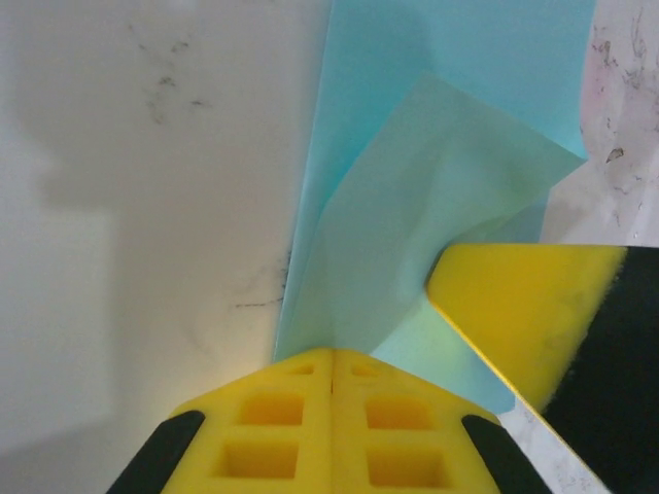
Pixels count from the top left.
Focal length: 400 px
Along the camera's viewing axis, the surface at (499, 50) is 101mm out.
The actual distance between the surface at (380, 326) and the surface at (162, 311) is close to 53mm.
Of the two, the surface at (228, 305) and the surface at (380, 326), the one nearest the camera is the surface at (228, 305).
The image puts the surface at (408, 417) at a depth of 70mm.
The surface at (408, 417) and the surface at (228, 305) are 38mm apart.
